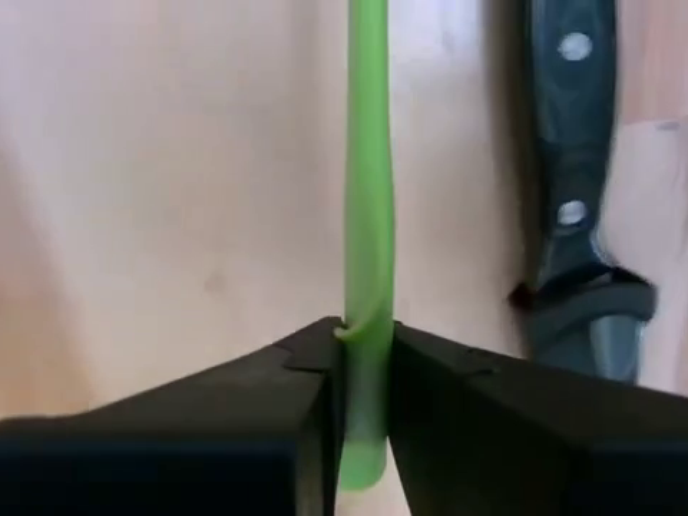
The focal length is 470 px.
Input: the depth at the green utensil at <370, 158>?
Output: 9.1 centimeters
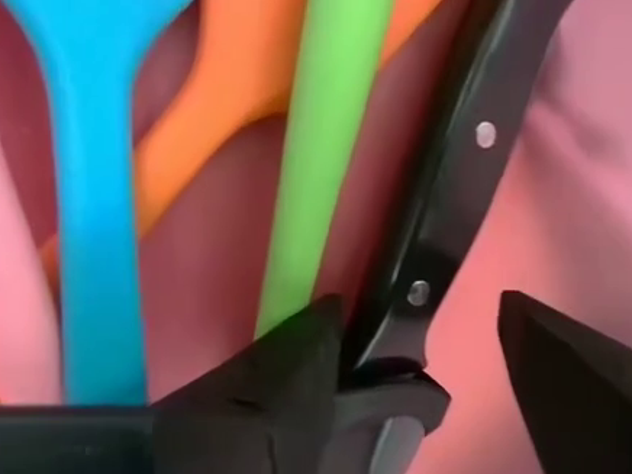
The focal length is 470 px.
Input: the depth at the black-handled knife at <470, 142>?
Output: 10.6 centimeters
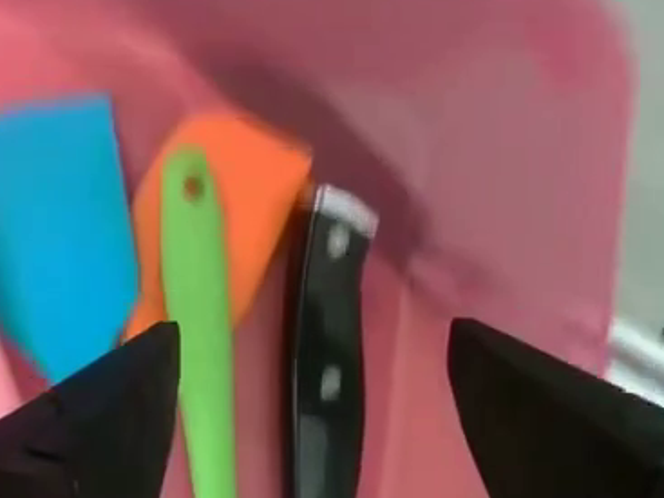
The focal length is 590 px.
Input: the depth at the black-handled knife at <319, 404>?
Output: 16.6 centimeters
